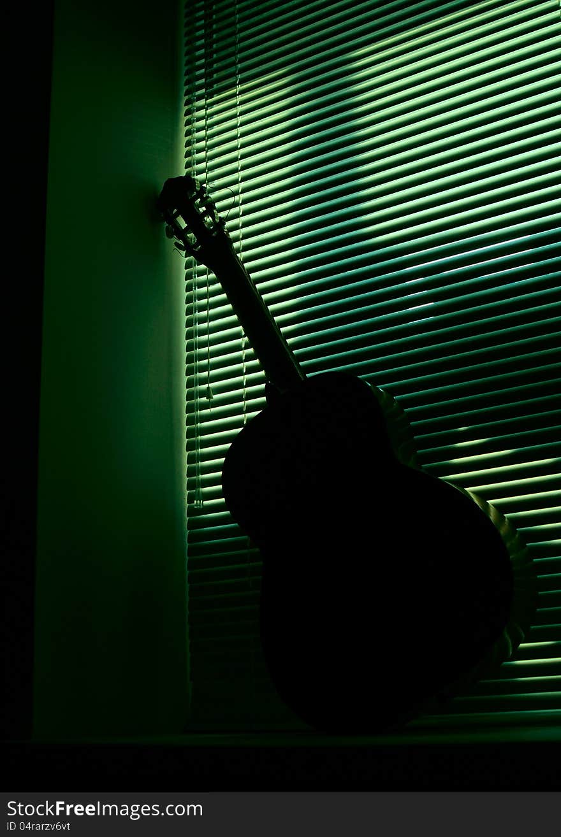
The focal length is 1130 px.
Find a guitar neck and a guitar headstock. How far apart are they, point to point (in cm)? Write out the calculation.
Guitar neck: pixel (256, 319), depth ≈ 203.4 cm
Guitar headstock: pixel (192, 218), depth ≈ 212.1 cm
Difference across the image ≈ 23.2 cm
Depth difference = 212.1 - 203.4 = 8.7 cm
Total distance = √(difference across the image² + depth difference²) = √(23.2² + 8.7²) = 24.8 cm
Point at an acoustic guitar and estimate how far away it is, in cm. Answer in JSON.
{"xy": [350, 527], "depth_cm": 175.9}
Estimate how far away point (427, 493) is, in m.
1.730
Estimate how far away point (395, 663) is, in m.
1.666
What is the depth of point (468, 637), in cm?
164.8
